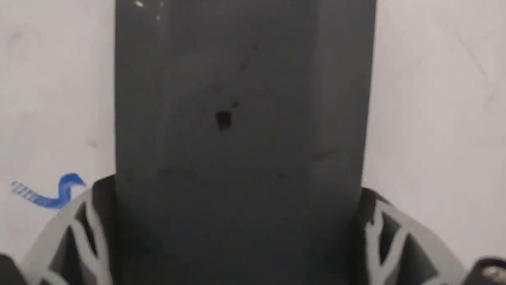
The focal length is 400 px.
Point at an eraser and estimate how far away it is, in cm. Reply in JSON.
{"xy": [244, 98], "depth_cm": 9.3}
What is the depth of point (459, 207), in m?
0.12
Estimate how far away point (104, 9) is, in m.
0.11
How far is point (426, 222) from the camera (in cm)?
12.1
